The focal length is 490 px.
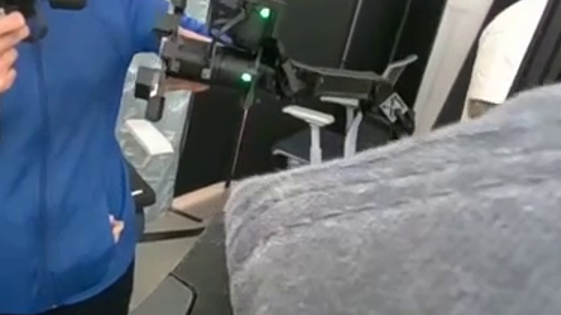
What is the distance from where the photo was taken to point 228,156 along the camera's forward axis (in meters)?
3.071

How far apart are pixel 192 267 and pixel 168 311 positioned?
0.56 inches

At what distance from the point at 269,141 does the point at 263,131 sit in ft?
0.242

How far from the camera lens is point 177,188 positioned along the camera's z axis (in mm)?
2805

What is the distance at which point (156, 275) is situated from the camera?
224.2 cm

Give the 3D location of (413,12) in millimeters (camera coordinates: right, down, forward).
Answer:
(807, -902, 3178)

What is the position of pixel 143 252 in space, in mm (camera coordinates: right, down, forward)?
(-688, 475, 2371)

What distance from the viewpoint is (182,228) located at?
265.9cm

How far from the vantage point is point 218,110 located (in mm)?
2800

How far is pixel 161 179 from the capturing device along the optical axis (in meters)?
2.558

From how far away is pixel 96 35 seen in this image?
2.257 ft

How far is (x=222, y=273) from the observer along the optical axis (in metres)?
0.075

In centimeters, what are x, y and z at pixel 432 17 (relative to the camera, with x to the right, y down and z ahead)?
(88.2, -83.2, 304.2)

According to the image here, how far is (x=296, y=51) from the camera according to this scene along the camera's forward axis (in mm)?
2998

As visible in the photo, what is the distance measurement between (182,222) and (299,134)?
0.822m
